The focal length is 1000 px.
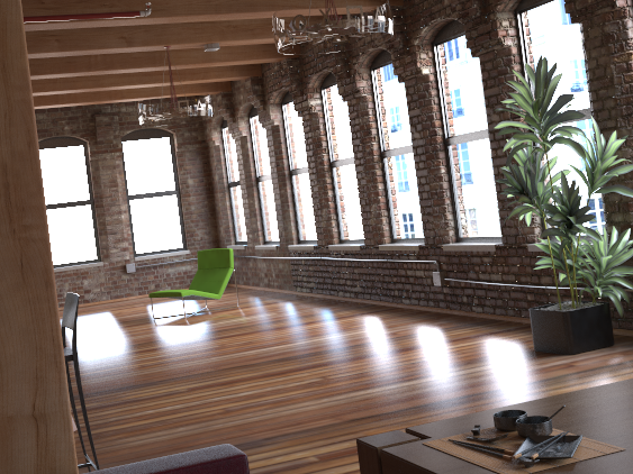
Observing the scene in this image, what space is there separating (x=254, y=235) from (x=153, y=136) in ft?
9.63

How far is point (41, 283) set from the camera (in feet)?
9.53

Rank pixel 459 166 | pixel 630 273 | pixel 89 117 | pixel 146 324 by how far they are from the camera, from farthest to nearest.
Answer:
pixel 89 117 → pixel 146 324 → pixel 459 166 → pixel 630 273

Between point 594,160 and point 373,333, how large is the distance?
299 cm

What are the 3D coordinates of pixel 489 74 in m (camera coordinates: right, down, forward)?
(1.53, -1.44, 8.78)

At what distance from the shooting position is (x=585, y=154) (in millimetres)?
6902

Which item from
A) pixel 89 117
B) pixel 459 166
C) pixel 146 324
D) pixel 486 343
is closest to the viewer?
pixel 486 343

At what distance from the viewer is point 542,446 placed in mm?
2748

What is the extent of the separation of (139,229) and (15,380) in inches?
559

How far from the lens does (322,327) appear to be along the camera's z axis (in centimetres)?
1011

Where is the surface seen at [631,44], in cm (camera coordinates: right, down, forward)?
(227, -139, 720)

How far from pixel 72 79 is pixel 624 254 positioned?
325 inches

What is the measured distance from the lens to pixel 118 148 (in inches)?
653

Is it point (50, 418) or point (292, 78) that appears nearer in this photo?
point (50, 418)

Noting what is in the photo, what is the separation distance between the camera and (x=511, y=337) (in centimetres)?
809

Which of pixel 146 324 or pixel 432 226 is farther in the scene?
pixel 146 324

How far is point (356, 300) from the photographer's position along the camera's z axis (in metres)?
12.0

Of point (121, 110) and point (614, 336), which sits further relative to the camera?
point (121, 110)

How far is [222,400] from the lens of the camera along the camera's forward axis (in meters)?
6.90

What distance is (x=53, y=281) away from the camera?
9.57 ft

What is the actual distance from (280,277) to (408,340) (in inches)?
241

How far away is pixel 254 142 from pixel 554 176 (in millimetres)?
8379

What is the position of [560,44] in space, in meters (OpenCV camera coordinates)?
(1.99, -1.57, 8.11)
